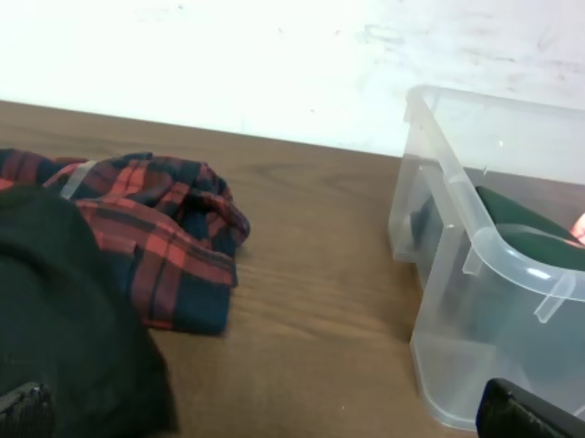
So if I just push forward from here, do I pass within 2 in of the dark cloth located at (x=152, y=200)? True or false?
False.

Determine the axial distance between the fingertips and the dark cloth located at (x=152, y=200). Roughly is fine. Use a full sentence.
The approach depth from the fingertips to the dark cloth located at (x=152, y=200) is about 10 in.

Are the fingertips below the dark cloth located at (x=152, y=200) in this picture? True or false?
True.

